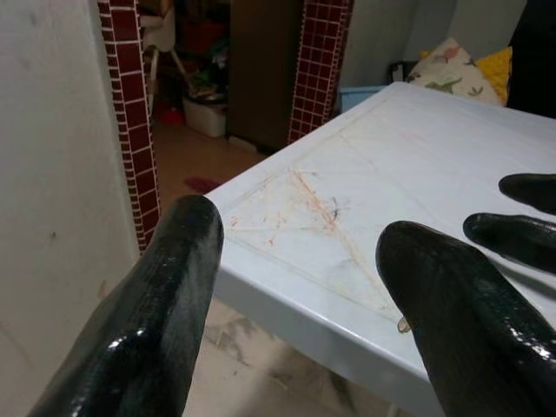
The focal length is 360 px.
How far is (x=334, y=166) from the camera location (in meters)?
0.431

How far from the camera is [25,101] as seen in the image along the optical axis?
52.2cm

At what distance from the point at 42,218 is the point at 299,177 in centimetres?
48.1

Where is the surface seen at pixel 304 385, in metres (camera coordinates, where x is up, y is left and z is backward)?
(-0.467, -0.064, -0.907)

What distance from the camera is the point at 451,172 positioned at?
1.497 feet

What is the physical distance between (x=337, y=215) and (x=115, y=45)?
1.576 ft

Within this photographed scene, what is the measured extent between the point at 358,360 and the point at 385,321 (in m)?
0.032

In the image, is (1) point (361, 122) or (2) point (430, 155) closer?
(2) point (430, 155)

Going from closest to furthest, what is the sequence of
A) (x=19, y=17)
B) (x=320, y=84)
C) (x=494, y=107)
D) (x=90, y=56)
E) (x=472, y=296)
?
(x=472, y=296) < (x=19, y=17) < (x=90, y=56) < (x=494, y=107) < (x=320, y=84)

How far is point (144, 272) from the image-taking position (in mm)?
65

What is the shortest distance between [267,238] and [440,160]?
0.311 metres

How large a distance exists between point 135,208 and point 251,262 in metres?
0.544

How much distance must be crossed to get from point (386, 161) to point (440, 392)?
0.414 meters

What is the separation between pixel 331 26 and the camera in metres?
1.239

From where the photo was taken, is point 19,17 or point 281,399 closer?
point 19,17

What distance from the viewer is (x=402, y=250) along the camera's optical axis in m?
0.094

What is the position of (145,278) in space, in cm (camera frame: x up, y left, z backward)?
(-1.3, 2.4, -6.4)

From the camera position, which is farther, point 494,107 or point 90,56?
point 494,107

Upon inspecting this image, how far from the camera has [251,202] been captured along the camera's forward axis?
0.343 metres

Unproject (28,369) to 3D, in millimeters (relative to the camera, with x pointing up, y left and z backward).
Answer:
(-318, 485, -679)

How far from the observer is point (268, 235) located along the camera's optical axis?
0.303m

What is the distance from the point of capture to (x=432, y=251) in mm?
81

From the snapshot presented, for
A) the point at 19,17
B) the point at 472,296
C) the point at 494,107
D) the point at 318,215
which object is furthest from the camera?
the point at 494,107
